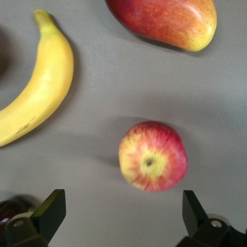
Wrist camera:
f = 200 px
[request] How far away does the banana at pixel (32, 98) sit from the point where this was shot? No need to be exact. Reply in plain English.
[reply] From the lens, the banana at pixel (32, 98) is about 9 inches away.
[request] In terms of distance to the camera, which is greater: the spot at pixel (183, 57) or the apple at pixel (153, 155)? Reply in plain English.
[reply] Comparing how far the spot at pixel (183, 57) and the apple at pixel (153, 155) are from the camera, the farther is the spot at pixel (183, 57).
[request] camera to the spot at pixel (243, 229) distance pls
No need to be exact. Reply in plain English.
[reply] From where the picture was taken, the spot at pixel (243, 229) is about 10 inches away.
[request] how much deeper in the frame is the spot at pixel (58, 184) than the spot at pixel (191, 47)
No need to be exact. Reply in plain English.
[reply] With the spot at pixel (191, 47) set to zero depth, the spot at pixel (58, 184) sits at 3 inches.
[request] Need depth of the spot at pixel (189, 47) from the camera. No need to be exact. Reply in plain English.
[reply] The spot at pixel (189, 47) sits 8 inches from the camera.
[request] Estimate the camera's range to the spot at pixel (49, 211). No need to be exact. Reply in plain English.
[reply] From the lens, the spot at pixel (49, 211) is about 5 inches away.
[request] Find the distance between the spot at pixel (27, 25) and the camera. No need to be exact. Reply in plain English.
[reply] The camera is separated from the spot at pixel (27, 25) by 9 inches.
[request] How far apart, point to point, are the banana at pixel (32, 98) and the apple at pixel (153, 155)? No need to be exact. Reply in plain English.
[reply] A straight line from the banana at pixel (32, 98) to the apple at pixel (153, 155) would be 5 inches long.
